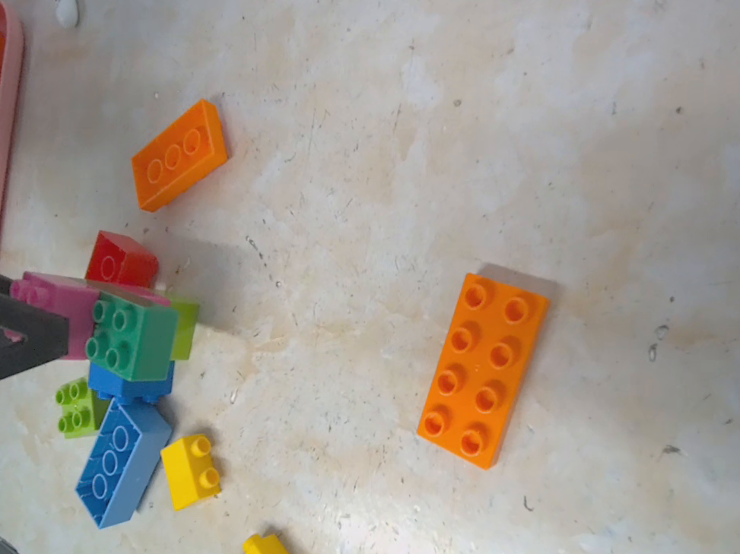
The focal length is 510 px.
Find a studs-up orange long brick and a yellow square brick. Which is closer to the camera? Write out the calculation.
Studs-up orange long brick: at (499, 317), depth ~ 18.7 cm
Yellow square brick: at (195, 481), depth ~ 26.0 cm
Compare the depths: 18.7 < 26.0
Closer to the camera: studs-up orange long brick
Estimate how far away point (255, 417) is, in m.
0.259
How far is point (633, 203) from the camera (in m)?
0.175
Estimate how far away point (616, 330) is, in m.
0.176
